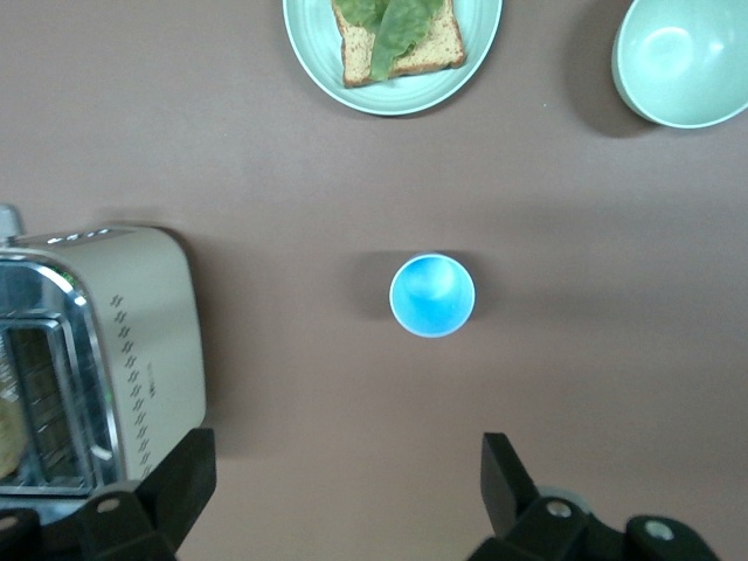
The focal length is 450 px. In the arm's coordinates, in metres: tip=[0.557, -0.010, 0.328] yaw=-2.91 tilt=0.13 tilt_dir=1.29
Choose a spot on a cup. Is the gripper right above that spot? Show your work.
Cup: at (433, 289)
Spot straight below the gripper: (387, 280)
Gap right in the image ≈ 0.048 m
Gap up in the image ≈ -0.009 m
Image right, in the arm's axes = (cos(yaw), sin(yaw)) = (cos(-2.91), sin(-2.91)) = (-0.973, -0.230)
Image up, in the arm's axes = (-sin(yaw), cos(yaw)) = (0.230, -0.973)
Move = gap right * image right + gap up * image up = 0.048 * (-0.973, -0.230) + (-0.009) * (0.230, -0.973) = (-0.049, -0.002) m
Target = tip + move = (0.557, -0.010) + (-0.049, -0.002) = (0.508, -0.012) m
Length of the move = sqrt((-0.049)^2 + (-0.002)^2) = 0.049 m
Lined up (within 0.02 m)? 0.049 >= 0.02, so no
